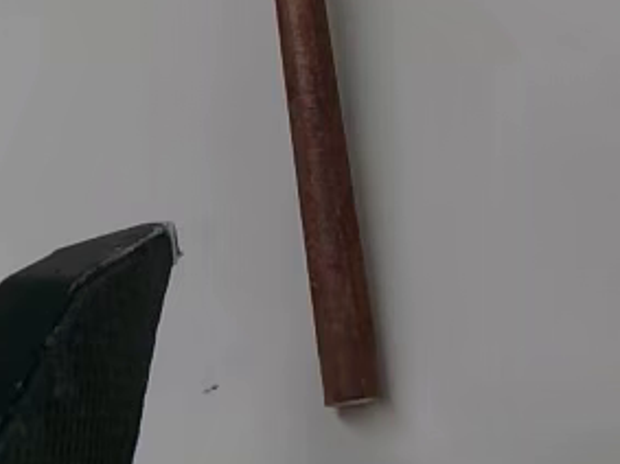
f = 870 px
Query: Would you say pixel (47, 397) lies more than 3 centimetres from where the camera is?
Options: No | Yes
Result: Yes
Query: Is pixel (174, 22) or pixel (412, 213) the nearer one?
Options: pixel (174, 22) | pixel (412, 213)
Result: pixel (412, 213)
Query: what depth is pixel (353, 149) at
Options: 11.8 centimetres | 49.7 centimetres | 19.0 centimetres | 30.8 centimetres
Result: 19.0 centimetres
